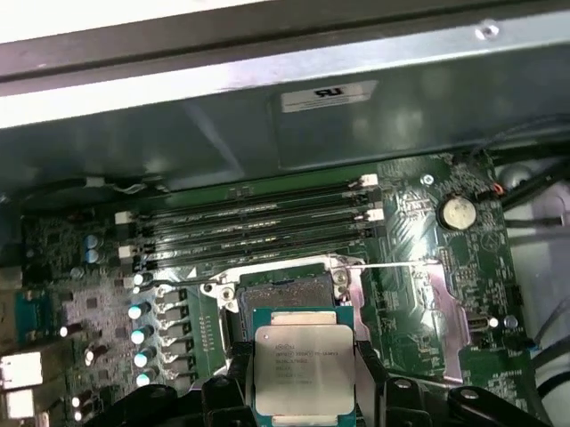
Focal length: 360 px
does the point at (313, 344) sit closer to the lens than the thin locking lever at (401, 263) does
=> Yes.
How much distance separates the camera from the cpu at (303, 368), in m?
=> 0.149 m or so.
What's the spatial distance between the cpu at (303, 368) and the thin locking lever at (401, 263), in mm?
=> approx 102 mm
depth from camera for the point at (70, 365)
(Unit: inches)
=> Close to 8.5 in.
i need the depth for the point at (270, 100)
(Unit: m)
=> Roughly 0.111 m.
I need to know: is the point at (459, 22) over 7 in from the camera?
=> No.
